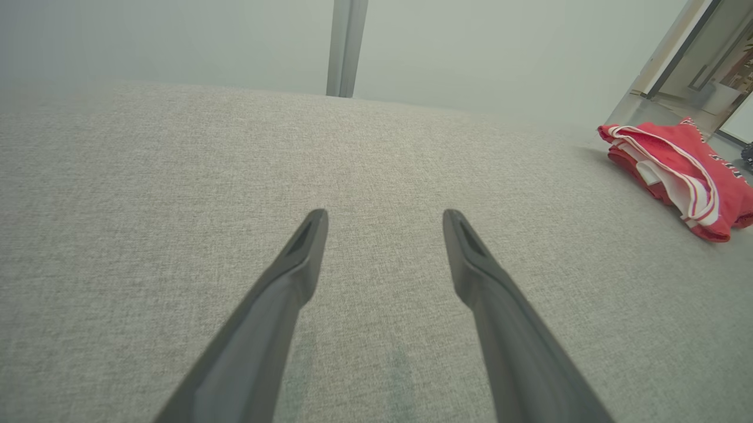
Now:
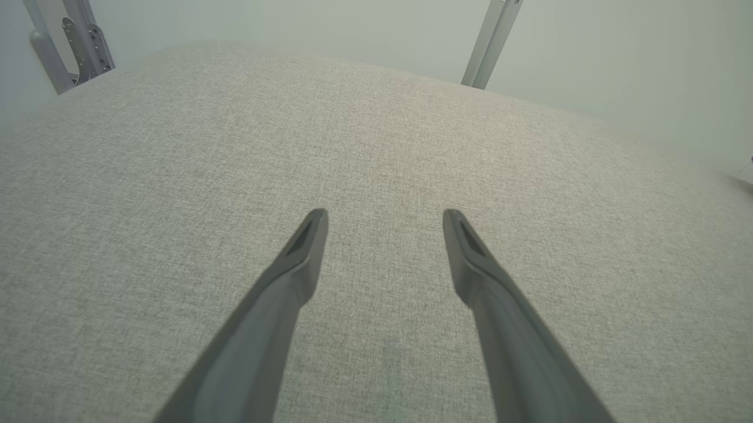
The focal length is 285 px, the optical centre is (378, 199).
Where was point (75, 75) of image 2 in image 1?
out of view
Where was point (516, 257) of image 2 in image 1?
[344, 365]
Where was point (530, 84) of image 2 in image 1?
[397, 78]
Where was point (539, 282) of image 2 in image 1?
[377, 395]
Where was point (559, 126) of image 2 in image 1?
[412, 131]
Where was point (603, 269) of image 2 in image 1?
[461, 335]
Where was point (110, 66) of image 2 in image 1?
out of view
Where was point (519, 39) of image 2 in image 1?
[374, 33]
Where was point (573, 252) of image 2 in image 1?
[423, 323]
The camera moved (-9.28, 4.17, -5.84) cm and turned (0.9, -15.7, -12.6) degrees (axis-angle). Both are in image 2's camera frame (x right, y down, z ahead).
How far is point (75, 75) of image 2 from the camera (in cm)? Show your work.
Same point in image 1: out of view, so can't triangulate
Depth by eye ≈ 73.2 cm
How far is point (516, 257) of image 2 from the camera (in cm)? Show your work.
Same point in image 1: (344, 365)
Lens distortion: small
Corrected for the turn = (344, 365) rotated by (-0.9, 15.7, 12.6) degrees = (386, 366)
Shift in x = 386 - 516 = -130 px
Pixels from centre = 386 - 378 = 8 px
Depth = (focal length * move right - pixels from centre * move ahead) / shift = (285 * (-9.28) - 8 * (-5.84)) / (-130) = (-2644.8 - (-46.72)) / (-130) = -2598.08 / (-130) = 20.0 cm
